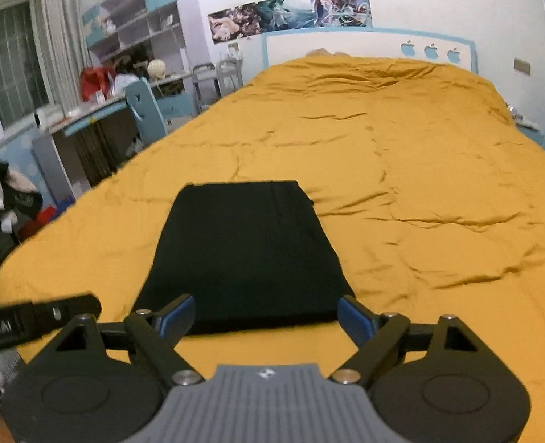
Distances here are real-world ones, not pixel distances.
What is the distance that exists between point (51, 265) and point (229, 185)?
417mm

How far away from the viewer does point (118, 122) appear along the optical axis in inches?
86.47

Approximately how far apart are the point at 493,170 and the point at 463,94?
38.28 inches

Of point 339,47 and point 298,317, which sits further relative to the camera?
point 339,47

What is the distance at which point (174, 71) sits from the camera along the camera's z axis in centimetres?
185.8

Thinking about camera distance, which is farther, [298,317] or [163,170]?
[163,170]

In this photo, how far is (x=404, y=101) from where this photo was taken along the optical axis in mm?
1141

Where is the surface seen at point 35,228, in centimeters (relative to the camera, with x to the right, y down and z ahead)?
(-184.3, 2.4, 151.6)

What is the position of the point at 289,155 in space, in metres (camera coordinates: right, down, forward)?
(0.045, -0.172, 0.696)

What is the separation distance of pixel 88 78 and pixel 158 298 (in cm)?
259.8

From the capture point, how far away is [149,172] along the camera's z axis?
705 mm

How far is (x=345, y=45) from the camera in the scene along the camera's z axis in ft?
5.176

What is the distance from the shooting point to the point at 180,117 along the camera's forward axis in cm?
185.3

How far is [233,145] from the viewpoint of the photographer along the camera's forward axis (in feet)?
2.649

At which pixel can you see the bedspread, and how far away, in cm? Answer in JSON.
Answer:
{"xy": [416, 171], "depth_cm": 55.8}

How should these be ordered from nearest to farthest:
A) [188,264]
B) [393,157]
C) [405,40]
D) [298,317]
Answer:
[298,317] → [188,264] → [393,157] → [405,40]

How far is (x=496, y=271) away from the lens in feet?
0.971

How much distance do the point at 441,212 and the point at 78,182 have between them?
2.619 m
